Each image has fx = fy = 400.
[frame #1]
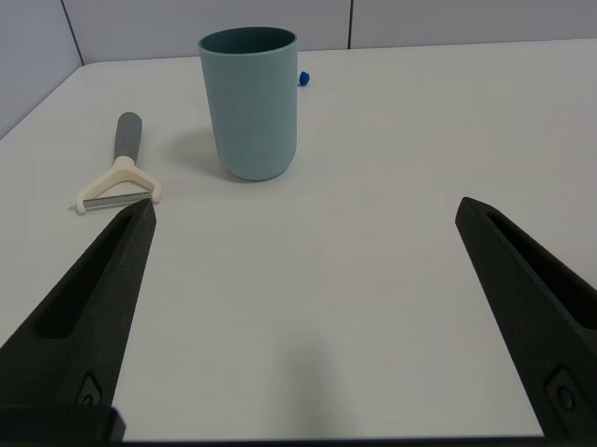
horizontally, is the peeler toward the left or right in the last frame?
left
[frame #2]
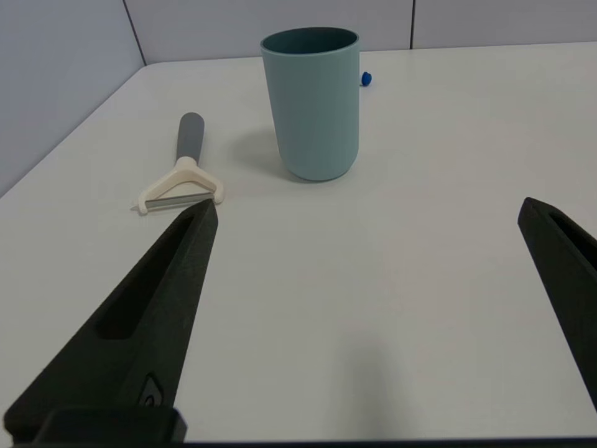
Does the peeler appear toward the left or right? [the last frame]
left
